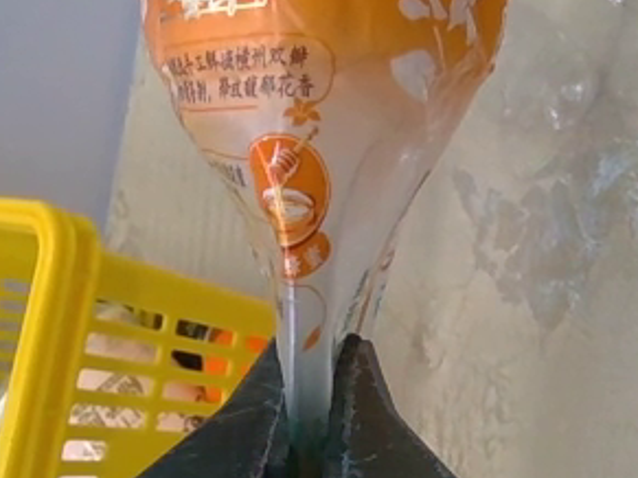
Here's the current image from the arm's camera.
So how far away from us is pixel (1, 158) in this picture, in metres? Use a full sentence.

Relative to the camera, pixel (1, 158) sits at a depth of 0.704 m.

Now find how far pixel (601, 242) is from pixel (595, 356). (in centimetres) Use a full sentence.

The distance of pixel (595, 356) from pixel (601, 242) is about 6.0 cm.

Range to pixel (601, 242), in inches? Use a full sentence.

The distance between the lens and pixel (601, 242) is 17.6 in.

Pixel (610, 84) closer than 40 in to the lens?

Yes.

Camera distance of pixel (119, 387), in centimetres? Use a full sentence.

The camera is separated from pixel (119, 387) by 39.5 cm.

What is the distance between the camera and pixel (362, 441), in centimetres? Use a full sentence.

From where the picture was taken, pixel (362, 441) is about 9.6 cm away.

